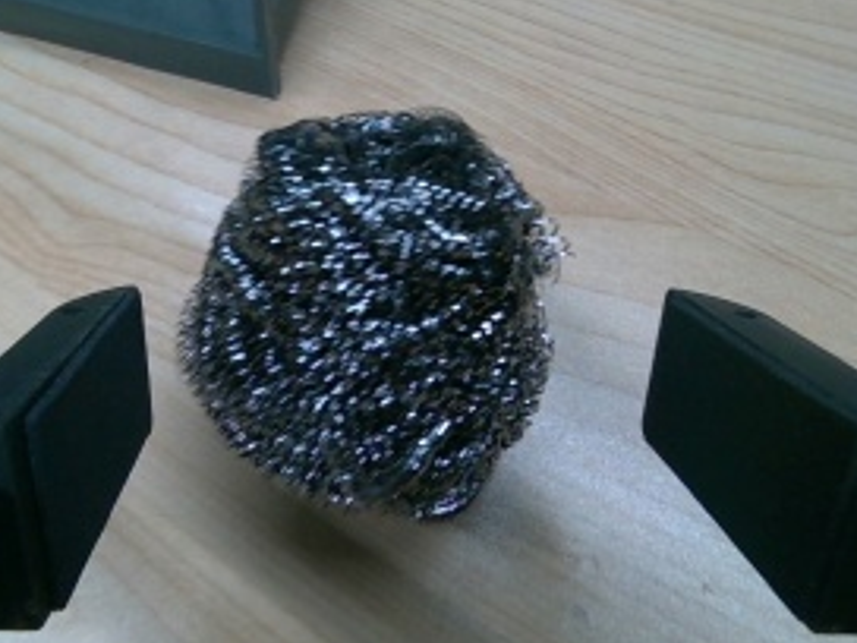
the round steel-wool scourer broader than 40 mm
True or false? True
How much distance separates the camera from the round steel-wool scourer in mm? 91
